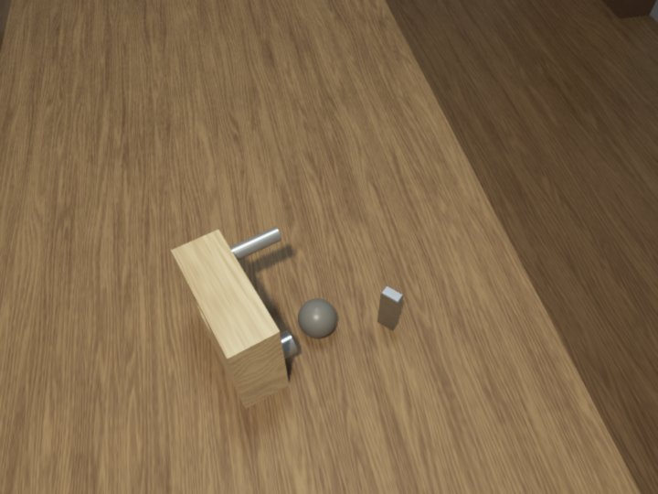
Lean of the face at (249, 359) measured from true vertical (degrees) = 0
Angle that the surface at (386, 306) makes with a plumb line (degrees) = 0
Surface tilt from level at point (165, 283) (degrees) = 0
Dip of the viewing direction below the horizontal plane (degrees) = 54
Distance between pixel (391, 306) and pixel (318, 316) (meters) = 0.072
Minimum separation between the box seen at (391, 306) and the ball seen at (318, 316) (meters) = 0.043
